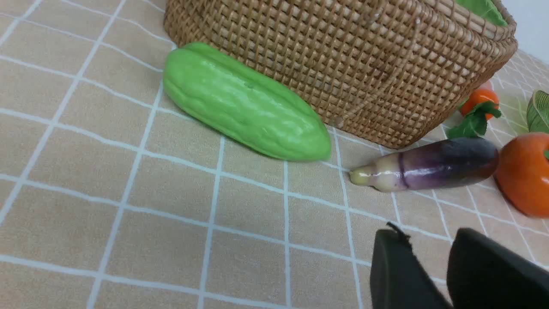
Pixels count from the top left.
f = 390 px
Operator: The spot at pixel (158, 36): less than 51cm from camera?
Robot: yes
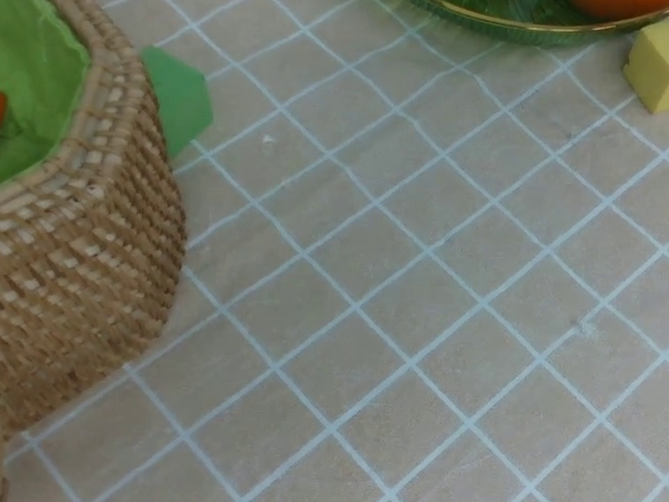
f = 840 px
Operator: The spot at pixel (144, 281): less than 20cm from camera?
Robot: no
